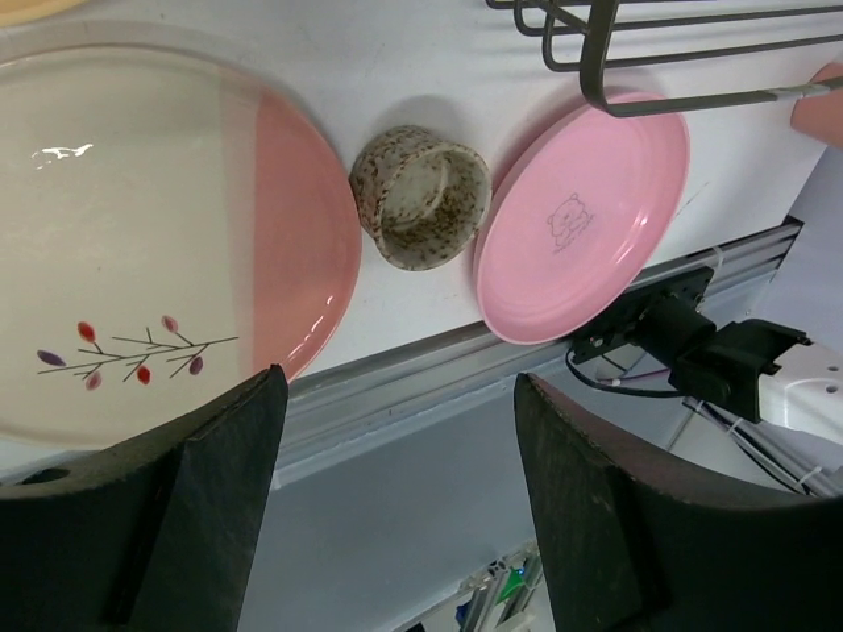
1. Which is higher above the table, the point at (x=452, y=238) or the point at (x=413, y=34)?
The point at (x=452, y=238)
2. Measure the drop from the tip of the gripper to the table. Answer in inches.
5.9 inches
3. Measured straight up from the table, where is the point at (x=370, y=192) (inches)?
0.9 inches
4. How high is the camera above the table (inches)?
9.5 inches
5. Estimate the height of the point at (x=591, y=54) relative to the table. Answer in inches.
4.2 inches
